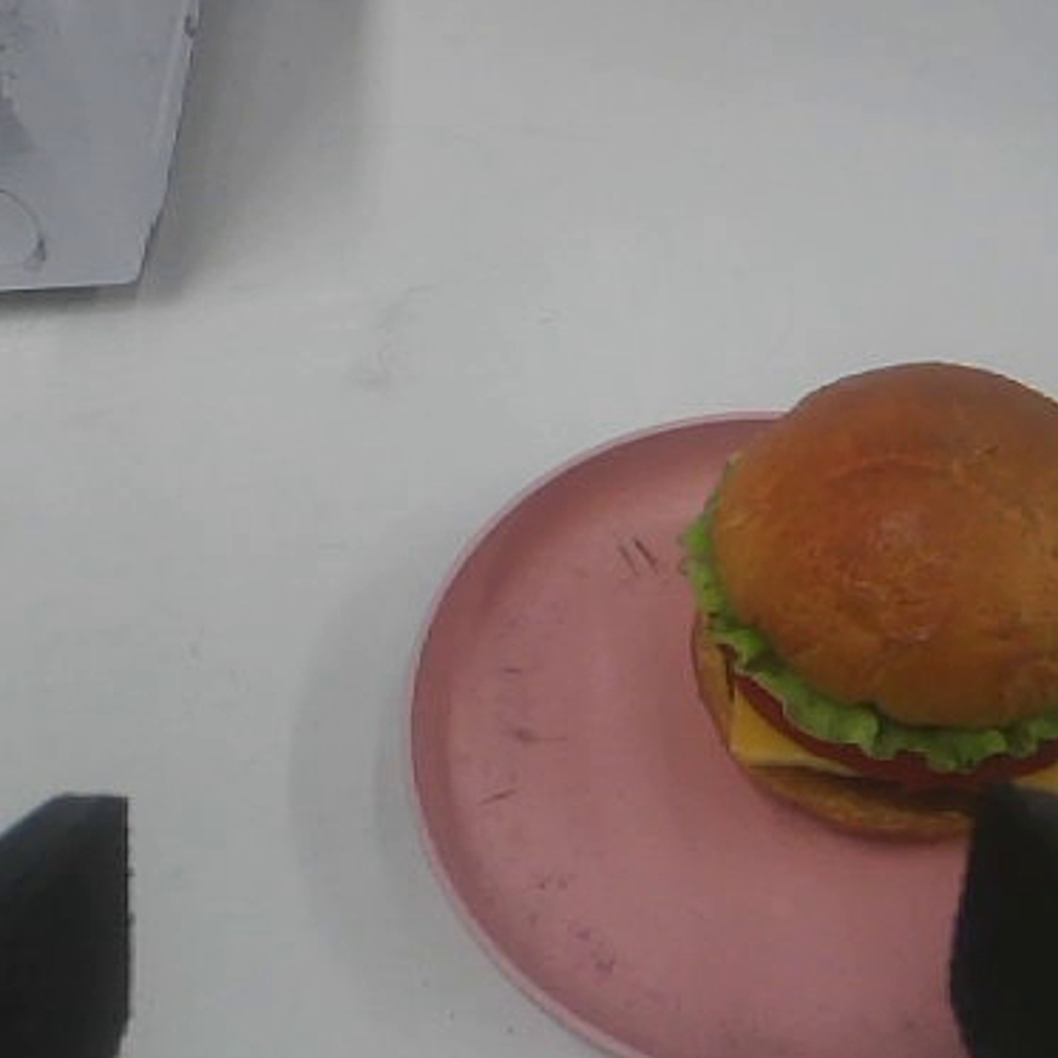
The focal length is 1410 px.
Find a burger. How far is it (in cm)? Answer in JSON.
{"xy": [931, 582], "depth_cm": 31.9}
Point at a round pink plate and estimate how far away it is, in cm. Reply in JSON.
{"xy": [574, 804], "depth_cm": 38.3}
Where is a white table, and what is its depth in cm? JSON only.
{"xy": [489, 214], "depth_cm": 56.1}
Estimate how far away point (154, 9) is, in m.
0.558
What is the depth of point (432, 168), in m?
0.582
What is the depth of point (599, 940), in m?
0.360
